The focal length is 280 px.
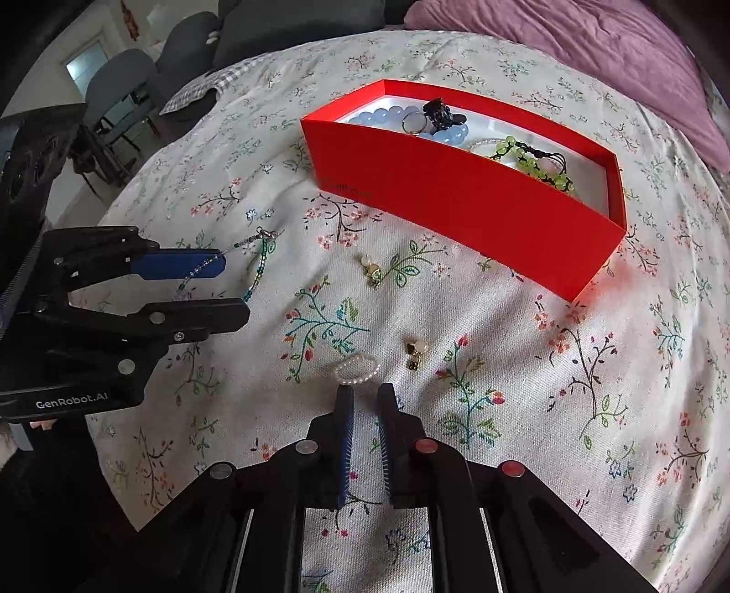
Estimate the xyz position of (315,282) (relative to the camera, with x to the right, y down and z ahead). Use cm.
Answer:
(-2.8, -2.1, 15.2)

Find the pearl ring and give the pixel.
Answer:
(357, 369)

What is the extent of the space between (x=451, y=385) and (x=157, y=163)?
515 mm

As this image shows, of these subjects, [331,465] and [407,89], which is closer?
[331,465]

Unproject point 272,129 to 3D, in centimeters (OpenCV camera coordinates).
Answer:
(-9.8, -20.0, 23.2)

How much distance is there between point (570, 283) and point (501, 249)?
41 mm

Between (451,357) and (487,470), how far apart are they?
6.1 centimetres

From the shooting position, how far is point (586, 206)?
0.079m

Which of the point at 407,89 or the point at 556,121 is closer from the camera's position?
the point at 407,89

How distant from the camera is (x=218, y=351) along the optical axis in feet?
0.453

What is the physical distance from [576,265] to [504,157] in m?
0.076

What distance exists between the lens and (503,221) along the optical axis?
115 mm

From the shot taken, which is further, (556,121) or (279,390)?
(556,121)

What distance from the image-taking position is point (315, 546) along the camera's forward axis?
0.293 feet

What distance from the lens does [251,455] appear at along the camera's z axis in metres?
0.111

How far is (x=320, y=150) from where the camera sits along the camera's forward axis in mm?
148

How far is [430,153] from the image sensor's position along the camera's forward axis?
110 mm

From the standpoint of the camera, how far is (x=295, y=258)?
6.30 inches
